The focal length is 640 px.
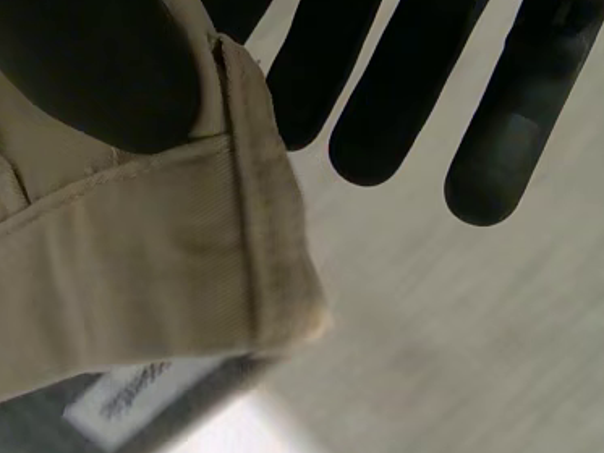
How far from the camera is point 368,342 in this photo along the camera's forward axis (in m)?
0.685

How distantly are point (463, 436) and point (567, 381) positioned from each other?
119mm

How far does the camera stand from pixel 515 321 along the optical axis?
0.648 metres

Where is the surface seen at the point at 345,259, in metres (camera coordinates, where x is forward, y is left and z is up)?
(0.678, -0.046, -0.035)

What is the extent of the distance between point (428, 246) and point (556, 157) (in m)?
0.152

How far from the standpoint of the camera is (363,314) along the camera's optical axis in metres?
0.682

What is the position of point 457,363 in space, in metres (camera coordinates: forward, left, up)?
(0.666, -0.160, -0.140)

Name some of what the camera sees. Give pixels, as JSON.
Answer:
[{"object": "garment", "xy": [17, 274]}, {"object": "white label", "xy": [122, 406]}]

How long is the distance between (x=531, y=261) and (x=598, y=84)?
0.182 m

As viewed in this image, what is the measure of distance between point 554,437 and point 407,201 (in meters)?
0.284

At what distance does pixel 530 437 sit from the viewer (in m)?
0.665

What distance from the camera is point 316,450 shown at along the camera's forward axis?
71.5 centimetres

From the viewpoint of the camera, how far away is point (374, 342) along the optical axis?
0.683 meters

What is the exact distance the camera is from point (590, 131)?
620mm

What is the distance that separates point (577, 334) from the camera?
0.644 meters
